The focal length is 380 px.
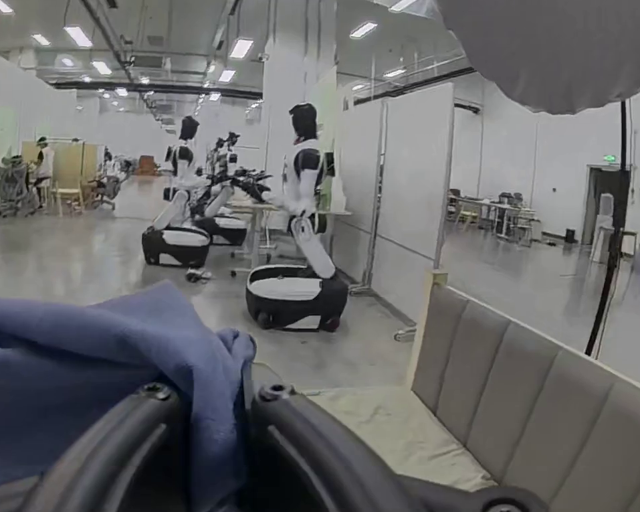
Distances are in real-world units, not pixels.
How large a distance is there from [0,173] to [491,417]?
273.51 inches

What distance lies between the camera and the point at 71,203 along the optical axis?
245.94 inches

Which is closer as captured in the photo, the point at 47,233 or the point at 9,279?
the point at 9,279

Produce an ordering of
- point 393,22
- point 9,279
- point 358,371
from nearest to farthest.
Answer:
point 358,371, point 9,279, point 393,22

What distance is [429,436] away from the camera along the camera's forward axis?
959 mm

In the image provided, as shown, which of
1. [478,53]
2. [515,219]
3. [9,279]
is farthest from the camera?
[515,219]

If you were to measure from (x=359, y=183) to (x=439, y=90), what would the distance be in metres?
1.44

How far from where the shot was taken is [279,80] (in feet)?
19.03

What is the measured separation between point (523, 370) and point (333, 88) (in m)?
3.24

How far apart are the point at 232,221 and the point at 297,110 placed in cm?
291.2

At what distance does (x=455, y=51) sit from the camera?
9085mm

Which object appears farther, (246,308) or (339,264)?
(339,264)

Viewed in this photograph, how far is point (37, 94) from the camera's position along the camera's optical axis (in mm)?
6167

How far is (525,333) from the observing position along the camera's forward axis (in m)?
0.80

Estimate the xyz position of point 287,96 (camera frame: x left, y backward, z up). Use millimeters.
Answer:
(444, -5876, 2586)

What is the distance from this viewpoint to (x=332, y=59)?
5877 mm

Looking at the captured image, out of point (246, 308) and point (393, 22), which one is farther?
point (393, 22)

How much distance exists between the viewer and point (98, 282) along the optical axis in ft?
9.97

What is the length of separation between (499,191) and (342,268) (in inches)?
331.49

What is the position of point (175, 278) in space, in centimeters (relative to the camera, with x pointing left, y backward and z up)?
(136.0, -345.1, -23.6)

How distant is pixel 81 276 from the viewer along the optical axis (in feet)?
10.20

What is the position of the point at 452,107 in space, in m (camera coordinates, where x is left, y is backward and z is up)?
(-0.950, -2.424, 0.962)

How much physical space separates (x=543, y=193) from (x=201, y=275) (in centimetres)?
994.1
